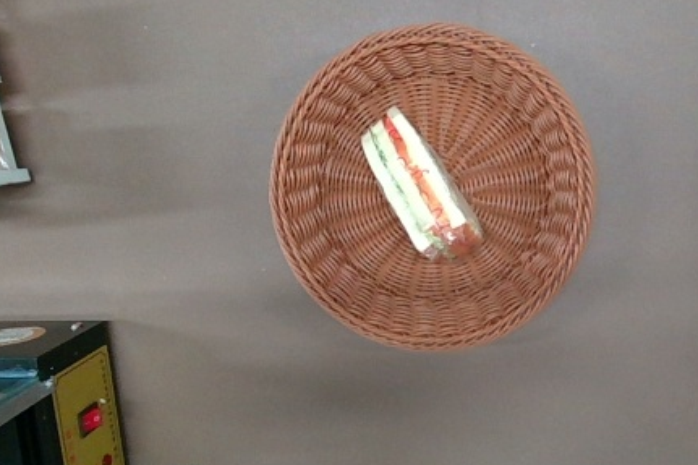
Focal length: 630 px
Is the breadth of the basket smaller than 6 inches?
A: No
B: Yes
A
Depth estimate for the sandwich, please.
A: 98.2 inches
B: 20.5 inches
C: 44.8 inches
B
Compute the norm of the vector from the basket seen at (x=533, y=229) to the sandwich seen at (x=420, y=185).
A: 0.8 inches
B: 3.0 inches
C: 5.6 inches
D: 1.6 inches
C
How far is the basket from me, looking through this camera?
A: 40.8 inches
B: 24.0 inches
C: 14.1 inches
B
